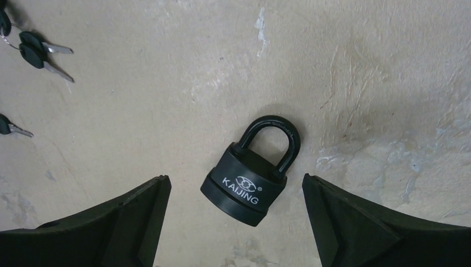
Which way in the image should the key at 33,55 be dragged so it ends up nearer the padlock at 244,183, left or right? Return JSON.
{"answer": "right"}
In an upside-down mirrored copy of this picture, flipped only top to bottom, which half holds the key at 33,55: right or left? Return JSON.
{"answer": "left"}
